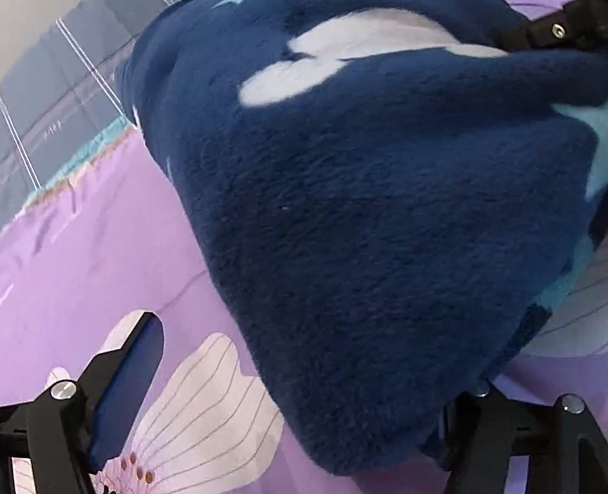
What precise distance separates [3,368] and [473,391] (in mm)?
391

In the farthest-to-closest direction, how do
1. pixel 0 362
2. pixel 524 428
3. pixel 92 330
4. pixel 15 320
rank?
pixel 15 320 > pixel 0 362 > pixel 92 330 > pixel 524 428

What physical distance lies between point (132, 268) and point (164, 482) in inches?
6.04

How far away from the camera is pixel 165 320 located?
18.9 cm

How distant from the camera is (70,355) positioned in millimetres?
206

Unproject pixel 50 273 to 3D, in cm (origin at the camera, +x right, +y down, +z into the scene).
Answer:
(-26.6, 3.3, 31.6)

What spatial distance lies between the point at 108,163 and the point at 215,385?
0.695m

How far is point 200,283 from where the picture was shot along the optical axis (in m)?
0.195

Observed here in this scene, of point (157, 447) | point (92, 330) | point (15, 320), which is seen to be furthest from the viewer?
point (15, 320)

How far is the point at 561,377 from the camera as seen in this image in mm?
91

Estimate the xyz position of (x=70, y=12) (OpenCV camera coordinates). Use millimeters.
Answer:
(-722, -734, 783)

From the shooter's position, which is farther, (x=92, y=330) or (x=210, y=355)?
(x=92, y=330)

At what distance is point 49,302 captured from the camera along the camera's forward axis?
0.274 metres

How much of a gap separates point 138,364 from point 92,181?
0.722 m

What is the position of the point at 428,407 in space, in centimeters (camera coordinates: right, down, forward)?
(2.6, 3.2, 6.5)

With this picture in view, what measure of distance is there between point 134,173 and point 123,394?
317mm

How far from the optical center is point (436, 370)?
0.064 meters

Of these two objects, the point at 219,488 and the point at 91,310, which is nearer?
the point at 219,488

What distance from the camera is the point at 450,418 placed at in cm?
6.8

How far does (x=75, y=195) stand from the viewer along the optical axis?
0.662 metres

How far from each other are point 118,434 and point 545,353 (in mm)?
129

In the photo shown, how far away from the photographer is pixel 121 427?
72 millimetres

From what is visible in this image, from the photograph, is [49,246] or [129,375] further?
[49,246]
